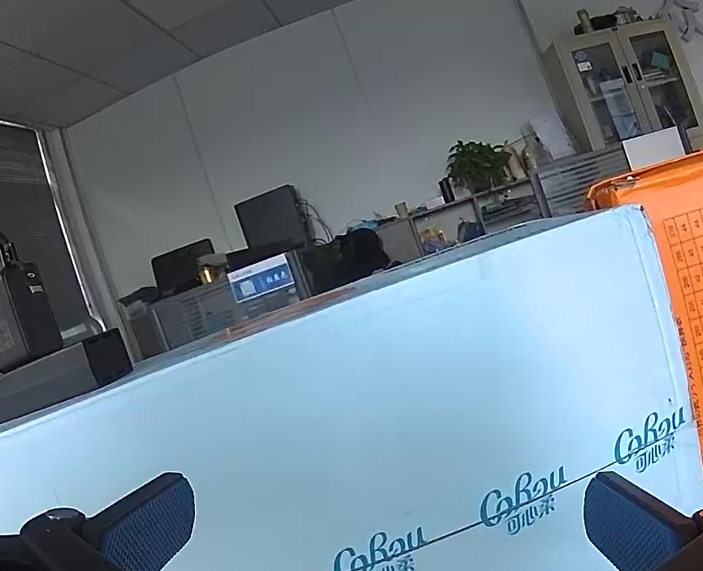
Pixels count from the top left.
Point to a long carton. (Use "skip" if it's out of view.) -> [325, 410]
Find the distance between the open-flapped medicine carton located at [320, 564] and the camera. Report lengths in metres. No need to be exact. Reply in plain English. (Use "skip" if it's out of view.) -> skip
